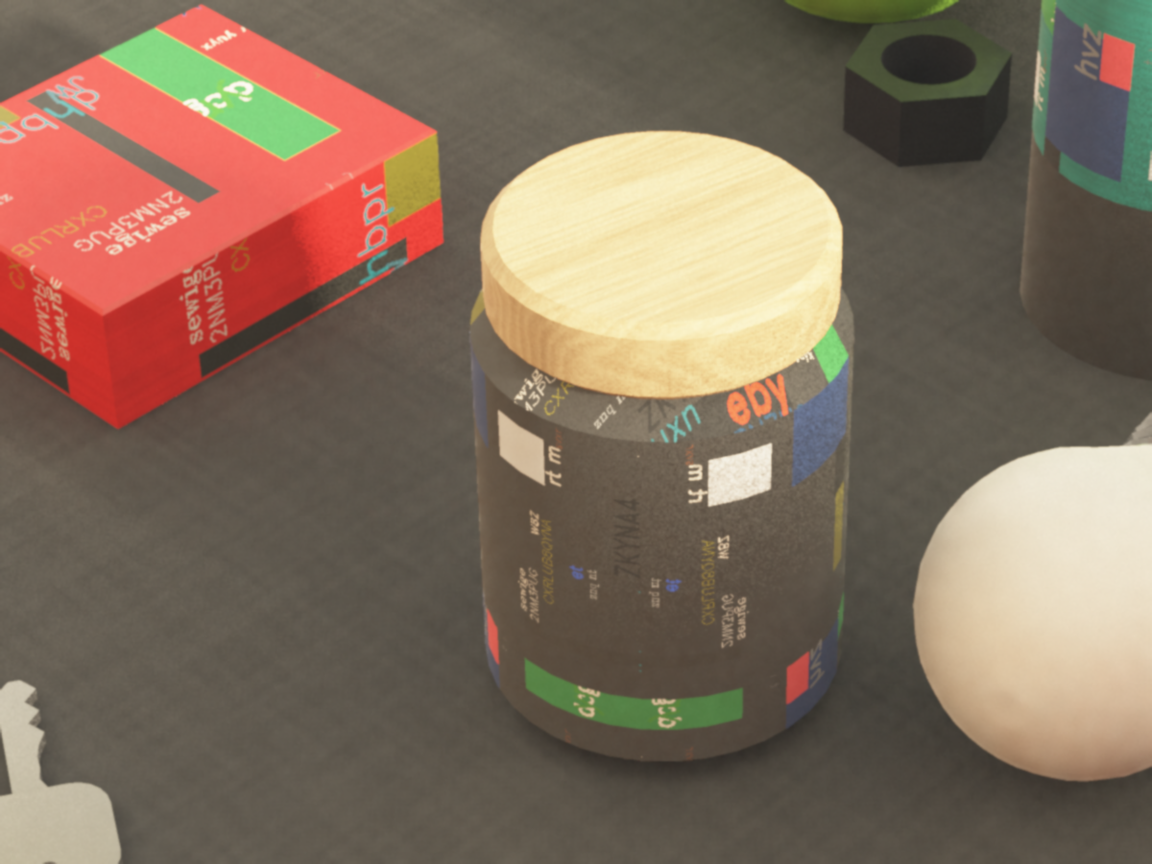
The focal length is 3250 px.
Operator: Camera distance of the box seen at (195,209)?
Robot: 64.9 cm.
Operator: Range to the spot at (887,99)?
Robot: 70.1 cm.
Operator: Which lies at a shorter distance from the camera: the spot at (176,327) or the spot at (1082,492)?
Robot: The spot at (1082,492).
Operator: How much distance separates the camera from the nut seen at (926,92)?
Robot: 70.0 cm.
